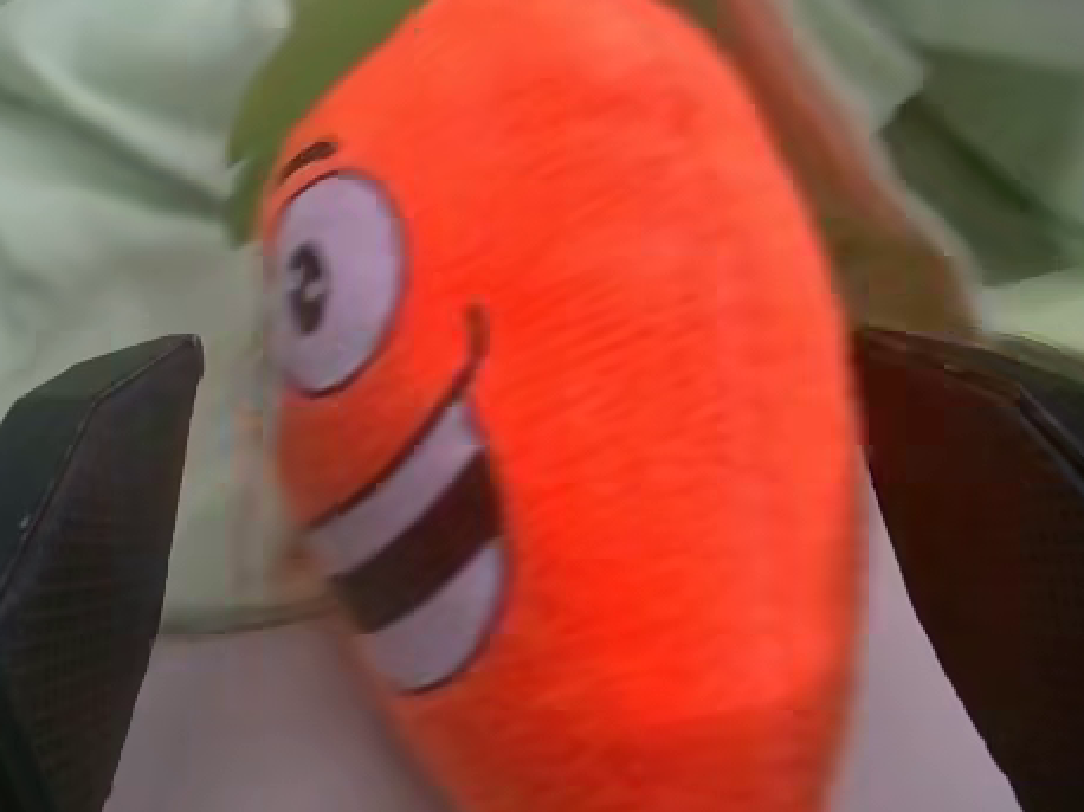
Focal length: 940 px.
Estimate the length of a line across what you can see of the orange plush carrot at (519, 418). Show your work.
True span ≈ 5.3 cm
Opposite edges: (281, 436), (848, 394)
Apparent span = sqrt((848 - 281)^2 + (436 - 394)^2) = 569 px
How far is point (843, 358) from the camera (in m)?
0.082
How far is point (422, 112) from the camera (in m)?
0.091
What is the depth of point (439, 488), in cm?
8.0
